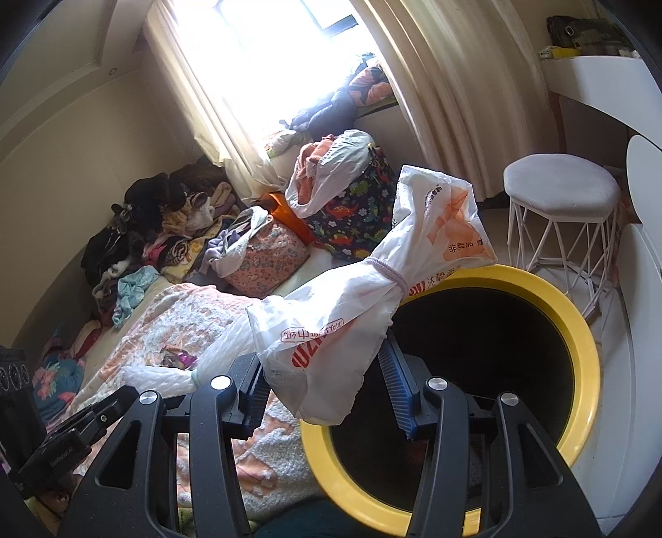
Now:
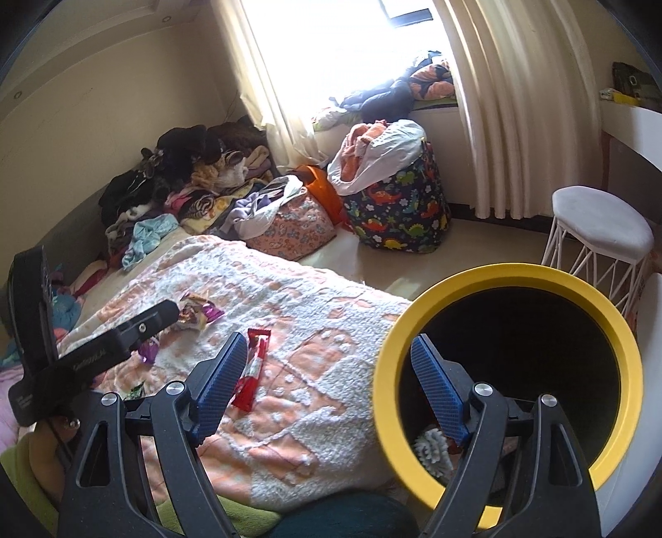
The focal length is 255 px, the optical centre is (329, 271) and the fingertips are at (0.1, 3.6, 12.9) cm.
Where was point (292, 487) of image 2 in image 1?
[260, 498]
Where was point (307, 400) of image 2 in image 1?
[262, 424]
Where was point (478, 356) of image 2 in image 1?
[442, 351]
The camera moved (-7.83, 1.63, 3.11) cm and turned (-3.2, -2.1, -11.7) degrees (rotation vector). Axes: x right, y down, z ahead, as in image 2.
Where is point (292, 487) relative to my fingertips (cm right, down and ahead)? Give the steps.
In image 1: (260, 498)
Lens distortion: too large to triangulate
Estimated depth ≈ 16.4 cm
Right of the camera ≈ -3.3 cm
Down from the camera ≈ 19.3 cm
From the fingertips = (right, down, depth) - fingertips = (-3.3, 19.3, 16.4) - (0.1, 3.6, 12.9) = (-3.4, 15.7, 3.5) cm
Between the fingers? no
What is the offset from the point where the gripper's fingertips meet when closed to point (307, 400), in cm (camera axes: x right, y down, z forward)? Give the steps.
In image 1: (262, 424)
Lens distortion: too large to triangulate
Estimated depth ≈ 22.5 cm
Right of the camera ≈ -2.1 cm
Down from the camera ≈ 12.6 cm
From the fingertips = (right, down, depth) - fingertips = (-2.1, 12.6, 22.5) - (0.1, 3.6, 12.9) = (-2.2, 9.0, 9.6) cm
Between the fingers? no
